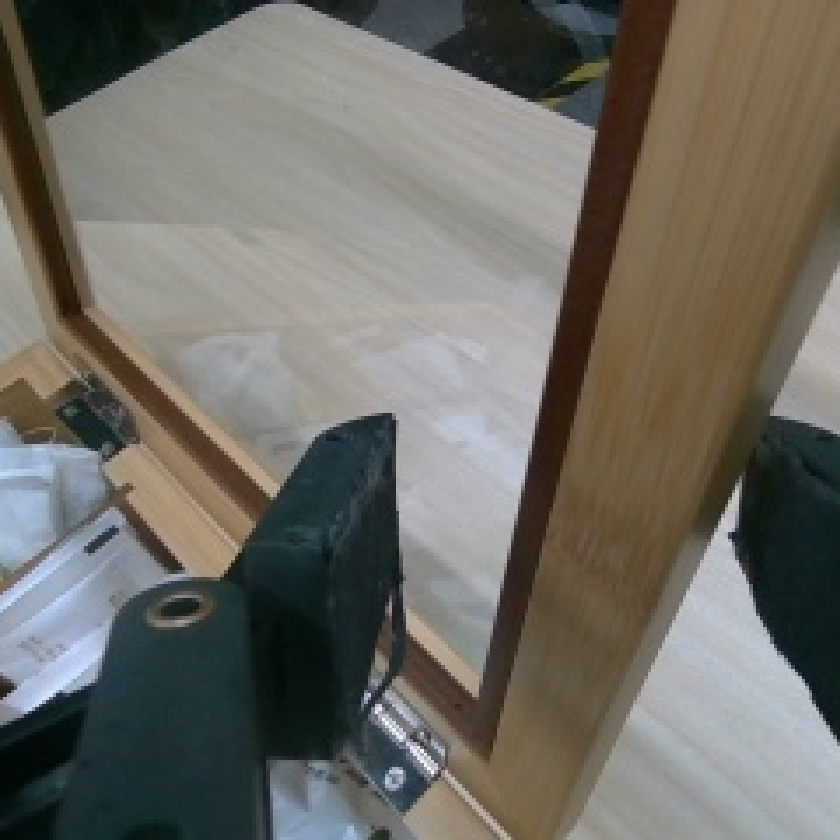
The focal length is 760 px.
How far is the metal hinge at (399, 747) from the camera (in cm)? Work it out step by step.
Physical size ≈ 1.9 cm
Edge pixels: (369, 778), (426, 721)
Size in pixels = √((426 − 369)² + (778 − 721)²) = 81 px
Depth = focal length × physical size ÷ size in pixels = 760 × 1.9 ÷ 81 = 17.8 cm
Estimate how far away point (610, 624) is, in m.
0.10
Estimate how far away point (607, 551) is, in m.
0.10
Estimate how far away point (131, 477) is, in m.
0.22
